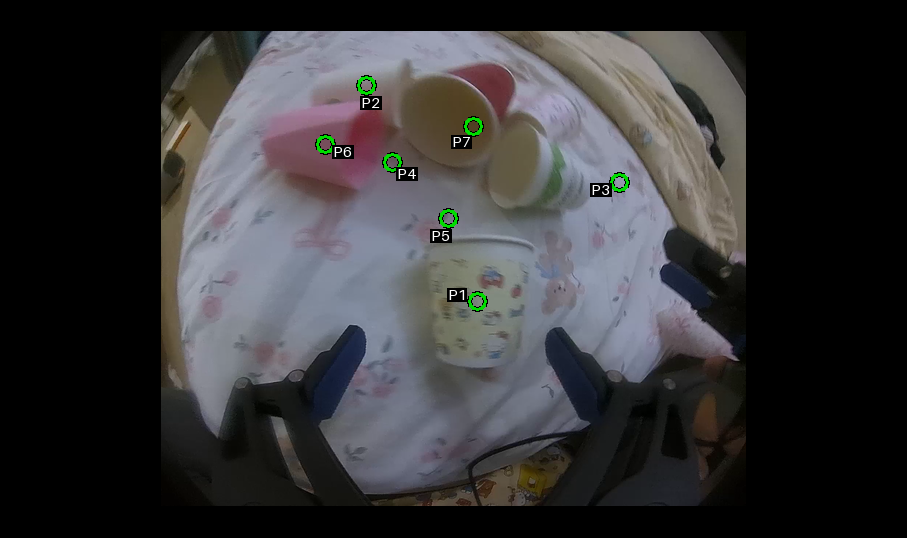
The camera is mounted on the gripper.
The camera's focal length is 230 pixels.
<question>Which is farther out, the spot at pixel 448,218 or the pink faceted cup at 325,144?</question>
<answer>The spot at pixel 448,218</answer>
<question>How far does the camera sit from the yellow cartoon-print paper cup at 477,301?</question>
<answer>Approximately 4.5 inches</answer>
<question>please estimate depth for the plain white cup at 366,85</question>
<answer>Approximately 4.9 inches</answer>
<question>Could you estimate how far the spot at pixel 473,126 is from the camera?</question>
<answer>Approximately 5.6 inches</answer>
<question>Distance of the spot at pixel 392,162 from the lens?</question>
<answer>Approximately 7.0 inches</answer>
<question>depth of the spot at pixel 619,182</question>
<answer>Approximately 9.8 inches</answer>
